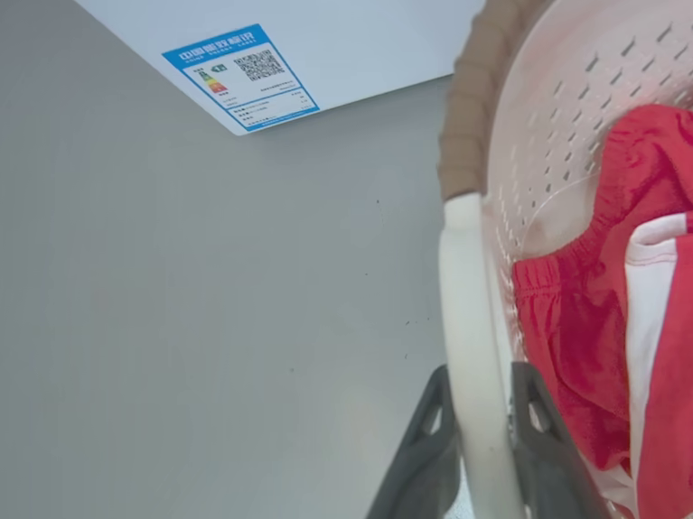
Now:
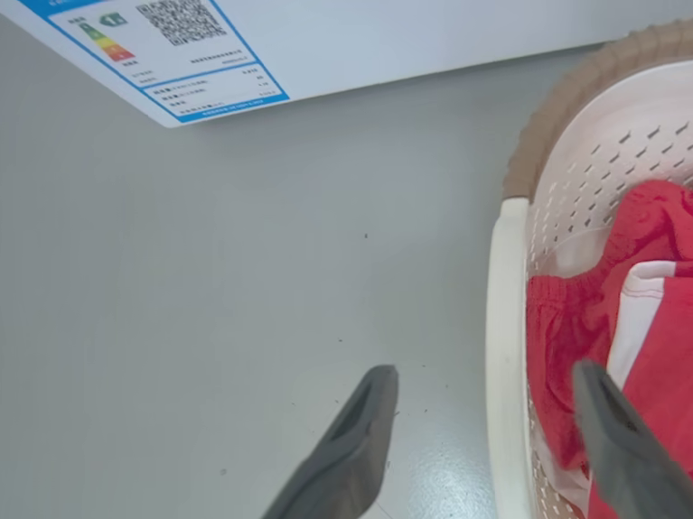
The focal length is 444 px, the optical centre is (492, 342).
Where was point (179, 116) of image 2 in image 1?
[247, 127]
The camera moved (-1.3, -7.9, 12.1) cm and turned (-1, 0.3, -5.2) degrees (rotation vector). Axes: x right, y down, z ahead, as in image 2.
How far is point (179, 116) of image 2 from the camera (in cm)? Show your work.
Match in image 1: (247, 127)
Lens distortion: too large to triangulate
Depth by eye ≈ 24.9 cm
